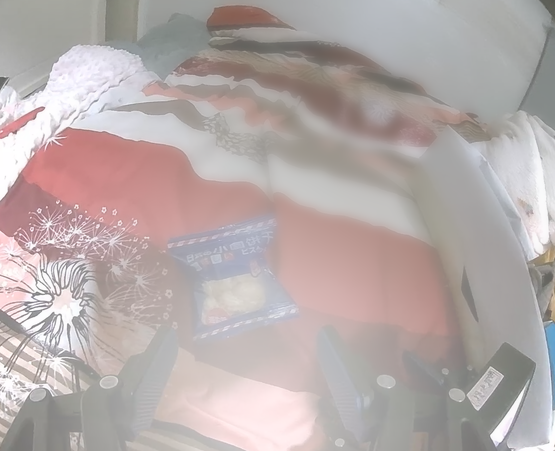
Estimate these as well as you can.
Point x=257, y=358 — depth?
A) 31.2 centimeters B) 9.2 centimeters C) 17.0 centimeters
C
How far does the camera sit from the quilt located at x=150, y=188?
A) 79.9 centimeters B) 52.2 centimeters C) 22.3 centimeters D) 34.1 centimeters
C
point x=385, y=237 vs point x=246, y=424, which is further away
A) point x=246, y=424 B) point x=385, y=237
B
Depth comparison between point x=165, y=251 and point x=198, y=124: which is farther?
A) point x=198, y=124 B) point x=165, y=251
A
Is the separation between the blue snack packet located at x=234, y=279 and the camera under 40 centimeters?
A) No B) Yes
B
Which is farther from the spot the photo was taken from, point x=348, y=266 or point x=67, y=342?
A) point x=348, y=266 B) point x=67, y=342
A
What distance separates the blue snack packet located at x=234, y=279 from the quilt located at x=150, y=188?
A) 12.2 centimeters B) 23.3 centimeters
A
